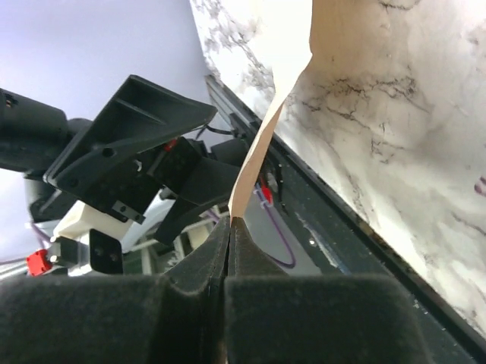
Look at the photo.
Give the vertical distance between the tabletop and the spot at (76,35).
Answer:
8.5 inches
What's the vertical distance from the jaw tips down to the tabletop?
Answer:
3.9 inches
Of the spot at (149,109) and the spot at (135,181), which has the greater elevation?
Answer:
The spot at (135,181)
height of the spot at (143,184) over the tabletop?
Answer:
6.1 inches
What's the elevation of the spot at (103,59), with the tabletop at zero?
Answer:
7.5 inches
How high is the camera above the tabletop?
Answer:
4.3 inches
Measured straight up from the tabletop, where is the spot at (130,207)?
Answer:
6.8 inches
